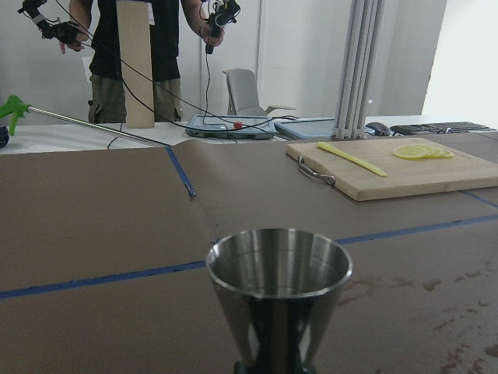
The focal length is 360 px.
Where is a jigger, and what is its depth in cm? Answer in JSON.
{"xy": [278, 280], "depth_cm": 18.1}
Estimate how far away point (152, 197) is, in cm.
48.0
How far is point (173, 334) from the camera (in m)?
0.262
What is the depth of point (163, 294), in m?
0.301
